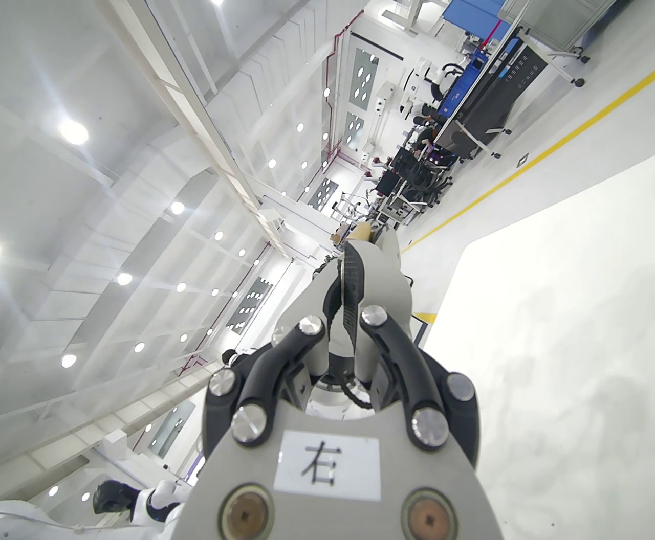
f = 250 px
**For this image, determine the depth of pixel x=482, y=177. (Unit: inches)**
112.9

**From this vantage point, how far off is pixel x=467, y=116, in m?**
2.785

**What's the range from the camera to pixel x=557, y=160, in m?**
1.616

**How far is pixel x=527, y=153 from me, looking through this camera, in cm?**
209.6

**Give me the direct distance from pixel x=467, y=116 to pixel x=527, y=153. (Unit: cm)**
99.4

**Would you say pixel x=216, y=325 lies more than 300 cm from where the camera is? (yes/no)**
Yes

